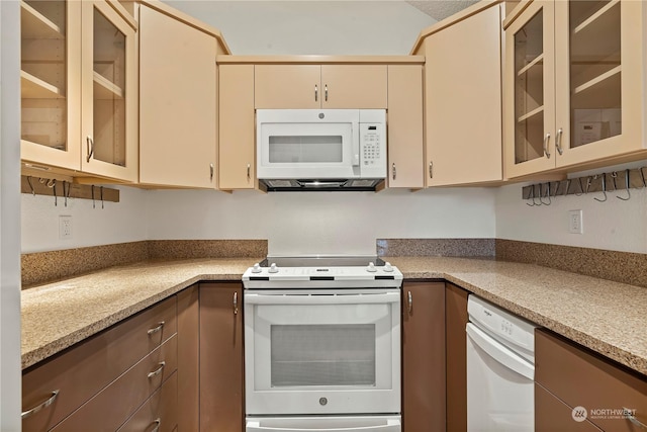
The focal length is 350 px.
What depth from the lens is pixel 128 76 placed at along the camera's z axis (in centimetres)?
172

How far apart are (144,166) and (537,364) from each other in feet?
5.99

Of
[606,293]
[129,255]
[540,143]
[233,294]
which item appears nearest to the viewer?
[606,293]

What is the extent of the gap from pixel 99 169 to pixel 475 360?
5.56 ft

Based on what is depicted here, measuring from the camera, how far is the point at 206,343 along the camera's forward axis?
1.70 m

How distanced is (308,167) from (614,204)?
4.47ft

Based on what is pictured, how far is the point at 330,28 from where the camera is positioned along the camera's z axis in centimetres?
243

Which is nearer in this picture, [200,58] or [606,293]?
[606,293]

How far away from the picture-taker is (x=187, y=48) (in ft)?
6.23

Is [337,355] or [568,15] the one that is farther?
[337,355]

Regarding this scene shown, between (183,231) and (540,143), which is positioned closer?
(540,143)

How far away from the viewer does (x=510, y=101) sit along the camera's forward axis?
67.7 inches

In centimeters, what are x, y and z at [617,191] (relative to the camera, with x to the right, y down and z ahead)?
(117, -10, 141)

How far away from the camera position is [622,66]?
105cm

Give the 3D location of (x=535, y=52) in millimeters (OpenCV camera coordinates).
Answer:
(892, -690, 1493)

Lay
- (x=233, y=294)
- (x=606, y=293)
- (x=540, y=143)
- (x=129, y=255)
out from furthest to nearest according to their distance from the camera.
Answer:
(x=129, y=255) → (x=233, y=294) → (x=540, y=143) → (x=606, y=293)

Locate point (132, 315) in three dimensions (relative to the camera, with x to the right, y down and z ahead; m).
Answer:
(-0.62, 0.32, 1.16)

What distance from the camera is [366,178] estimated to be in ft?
6.47

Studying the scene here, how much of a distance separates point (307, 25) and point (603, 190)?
1.99 m

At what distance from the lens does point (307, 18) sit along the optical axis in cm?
242

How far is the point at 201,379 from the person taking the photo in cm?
169

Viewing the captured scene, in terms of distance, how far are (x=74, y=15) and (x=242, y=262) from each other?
1.38 meters

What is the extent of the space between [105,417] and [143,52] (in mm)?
1630
